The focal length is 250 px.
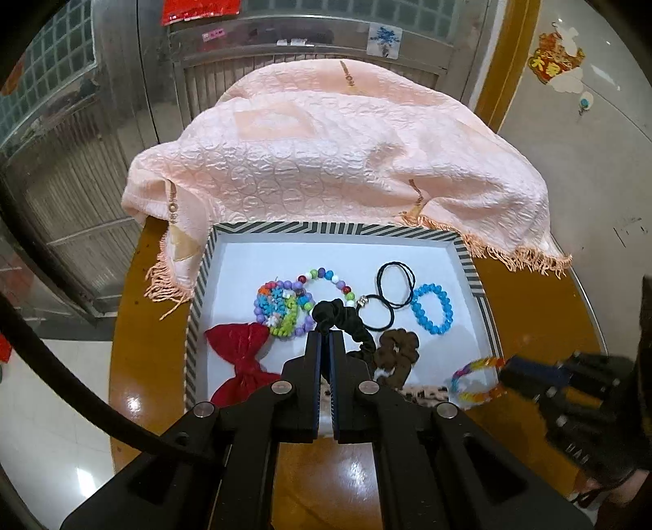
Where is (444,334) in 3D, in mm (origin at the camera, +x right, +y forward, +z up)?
(143, 273, -73)

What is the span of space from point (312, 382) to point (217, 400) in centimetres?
14.9

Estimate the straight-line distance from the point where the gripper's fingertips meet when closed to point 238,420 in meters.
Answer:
0.071

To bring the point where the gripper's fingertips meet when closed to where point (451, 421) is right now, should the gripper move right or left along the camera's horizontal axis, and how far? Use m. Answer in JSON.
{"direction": "right", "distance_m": 0.038}

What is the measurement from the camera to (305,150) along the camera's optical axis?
0.880ft

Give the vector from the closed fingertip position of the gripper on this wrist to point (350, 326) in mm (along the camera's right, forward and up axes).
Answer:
(15, 22, 2)

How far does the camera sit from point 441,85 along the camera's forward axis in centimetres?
45.9

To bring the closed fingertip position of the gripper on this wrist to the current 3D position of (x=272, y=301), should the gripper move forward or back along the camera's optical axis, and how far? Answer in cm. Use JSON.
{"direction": "forward", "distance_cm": 12.8}

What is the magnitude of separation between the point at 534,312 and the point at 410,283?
24.9 cm

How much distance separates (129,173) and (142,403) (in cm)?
27.7

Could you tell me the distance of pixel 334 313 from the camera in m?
0.138

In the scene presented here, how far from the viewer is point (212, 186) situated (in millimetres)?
289

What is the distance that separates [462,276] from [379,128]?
0.826 feet

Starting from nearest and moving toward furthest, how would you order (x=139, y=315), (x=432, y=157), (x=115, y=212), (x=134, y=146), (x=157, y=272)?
(x=139, y=315), (x=157, y=272), (x=432, y=157), (x=134, y=146), (x=115, y=212)

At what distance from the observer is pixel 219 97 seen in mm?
422

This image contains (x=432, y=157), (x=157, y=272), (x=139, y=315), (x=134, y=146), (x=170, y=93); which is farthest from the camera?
(x=134, y=146)

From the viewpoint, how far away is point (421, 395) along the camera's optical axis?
203mm

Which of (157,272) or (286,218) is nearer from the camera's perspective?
(157,272)

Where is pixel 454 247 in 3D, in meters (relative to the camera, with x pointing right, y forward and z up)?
(0.185, 0.330, 0.038)

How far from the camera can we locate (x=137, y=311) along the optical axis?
0.812 ft

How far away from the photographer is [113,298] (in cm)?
92.1

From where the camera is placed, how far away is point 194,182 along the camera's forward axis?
279mm

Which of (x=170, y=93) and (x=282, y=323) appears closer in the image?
(x=282, y=323)

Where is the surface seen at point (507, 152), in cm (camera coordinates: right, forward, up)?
(32.6, 32.4, 21.8)

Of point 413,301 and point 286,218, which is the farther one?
point 286,218

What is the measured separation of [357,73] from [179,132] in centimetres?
42.3

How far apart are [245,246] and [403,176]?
0.815 feet
